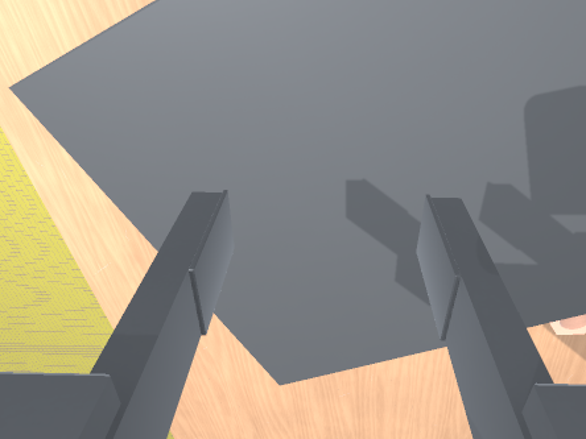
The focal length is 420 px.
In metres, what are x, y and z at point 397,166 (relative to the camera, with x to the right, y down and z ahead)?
(0.043, -0.022, 0.169)

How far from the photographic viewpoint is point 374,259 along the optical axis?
0.659ft

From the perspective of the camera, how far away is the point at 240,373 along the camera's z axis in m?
0.397

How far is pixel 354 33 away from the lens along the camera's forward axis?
14.0 cm

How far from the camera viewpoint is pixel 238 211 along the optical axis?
194 millimetres

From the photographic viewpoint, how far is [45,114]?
0.176 meters

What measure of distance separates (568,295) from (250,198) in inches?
6.38

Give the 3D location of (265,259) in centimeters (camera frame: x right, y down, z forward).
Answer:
(-1.3, 1.9, 21.0)

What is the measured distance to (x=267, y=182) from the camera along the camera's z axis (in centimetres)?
18.2

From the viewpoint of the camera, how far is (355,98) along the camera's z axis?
154 millimetres

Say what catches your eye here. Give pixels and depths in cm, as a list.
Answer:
- box [438, 87]: 14.7 cm

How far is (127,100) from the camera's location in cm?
16.8
